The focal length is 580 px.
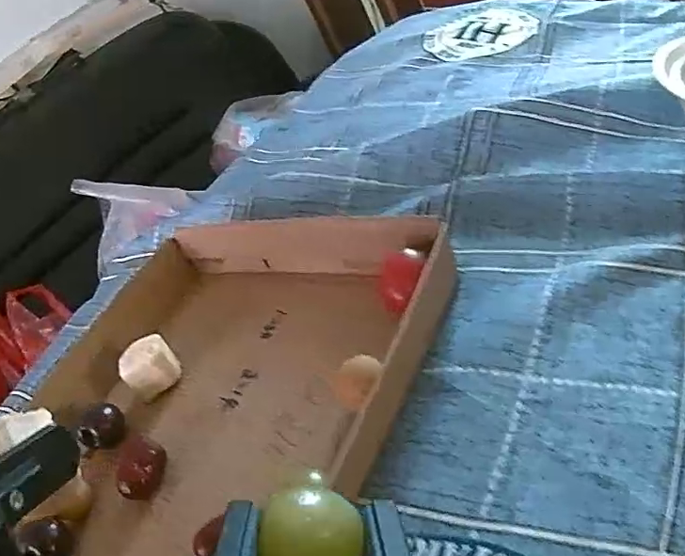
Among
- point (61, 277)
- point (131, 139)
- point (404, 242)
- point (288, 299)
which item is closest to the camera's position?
point (404, 242)

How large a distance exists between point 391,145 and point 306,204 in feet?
0.233

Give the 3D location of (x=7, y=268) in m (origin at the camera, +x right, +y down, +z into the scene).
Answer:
(-0.643, -0.040, 0.990)

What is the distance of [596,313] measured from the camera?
24.4 cm

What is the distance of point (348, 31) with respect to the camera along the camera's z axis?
1411 mm

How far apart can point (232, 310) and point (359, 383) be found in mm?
132

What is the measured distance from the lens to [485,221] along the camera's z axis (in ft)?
1.052

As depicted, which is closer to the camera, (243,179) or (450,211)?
(450,211)

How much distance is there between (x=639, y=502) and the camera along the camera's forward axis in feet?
0.561

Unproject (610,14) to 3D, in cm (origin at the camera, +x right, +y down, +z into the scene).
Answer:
(26.3, -27.0, 49.0)

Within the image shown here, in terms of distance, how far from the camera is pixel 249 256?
0.364 metres

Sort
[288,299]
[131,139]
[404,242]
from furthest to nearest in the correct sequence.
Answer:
[131,139] > [288,299] > [404,242]

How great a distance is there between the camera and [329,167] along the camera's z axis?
0.398 metres

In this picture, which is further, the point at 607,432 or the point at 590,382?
the point at 590,382

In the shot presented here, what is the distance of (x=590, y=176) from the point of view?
0.297m

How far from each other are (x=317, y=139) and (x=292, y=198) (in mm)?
110

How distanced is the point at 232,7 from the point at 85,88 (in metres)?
0.521

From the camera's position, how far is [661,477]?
0.174m

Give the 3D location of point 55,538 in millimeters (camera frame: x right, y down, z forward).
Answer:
(-136, 120, 230)

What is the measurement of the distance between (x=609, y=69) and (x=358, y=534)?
447 millimetres

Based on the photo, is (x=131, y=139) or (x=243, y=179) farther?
(x=131, y=139)

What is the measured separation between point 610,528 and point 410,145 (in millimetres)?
281

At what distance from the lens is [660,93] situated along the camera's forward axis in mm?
344
